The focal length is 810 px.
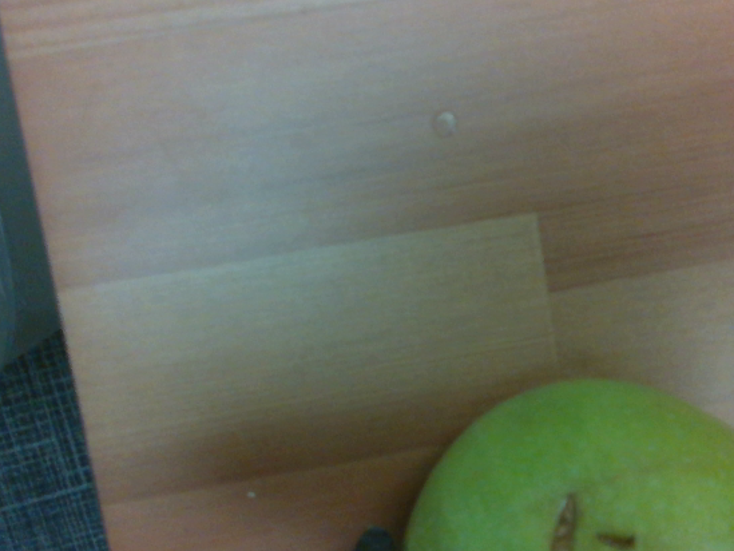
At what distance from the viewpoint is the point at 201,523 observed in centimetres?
15.9

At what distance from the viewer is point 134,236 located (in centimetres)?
15.3

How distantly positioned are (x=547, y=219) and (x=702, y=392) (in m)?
0.04

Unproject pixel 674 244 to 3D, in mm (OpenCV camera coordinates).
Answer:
(58, -6, 153)

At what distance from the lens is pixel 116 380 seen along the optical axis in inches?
6.13

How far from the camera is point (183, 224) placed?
15.2cm

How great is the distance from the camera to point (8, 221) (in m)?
0.33

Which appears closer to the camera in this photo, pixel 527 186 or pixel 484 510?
pixel 484 510

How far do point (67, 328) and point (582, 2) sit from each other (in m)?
0.11

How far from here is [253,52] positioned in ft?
0.49

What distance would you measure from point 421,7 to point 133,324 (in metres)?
0.08

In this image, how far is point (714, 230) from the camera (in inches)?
6.01

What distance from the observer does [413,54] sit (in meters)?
0.15

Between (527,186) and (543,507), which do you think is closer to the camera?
(543,507)

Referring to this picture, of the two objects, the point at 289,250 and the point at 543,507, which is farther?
the point at 289,250

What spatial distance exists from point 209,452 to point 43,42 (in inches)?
3.22

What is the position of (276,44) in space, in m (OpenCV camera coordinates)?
(-0.017, -0.042, 0.149)

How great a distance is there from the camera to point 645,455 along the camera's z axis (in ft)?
0.37

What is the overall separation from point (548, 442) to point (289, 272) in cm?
6.0

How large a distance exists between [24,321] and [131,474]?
0.769ft

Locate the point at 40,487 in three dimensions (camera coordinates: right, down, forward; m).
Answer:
(-0.254, 0.165, 0.649)
